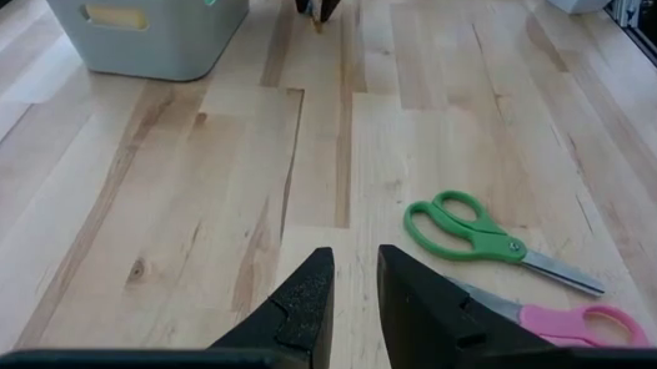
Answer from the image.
<question>delta depth pixel (327, 100) vs pixel (507, 182)? I need it in cm.</question>
<answer>5.9 centimetres</answer>
<question>Am I right that pixel (414, 343) is closer to the camera than pixel (592, 19), or not? Write 1 for yes and 0 for no.</question>
<answer>1</answer>
<question>Where in the image do you see any scissors, and how far from the camera (in cm)?</question>
<answer>(477, 236), 26.3 centimetres</answer>
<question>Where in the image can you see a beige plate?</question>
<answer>Not in this picture</answer>
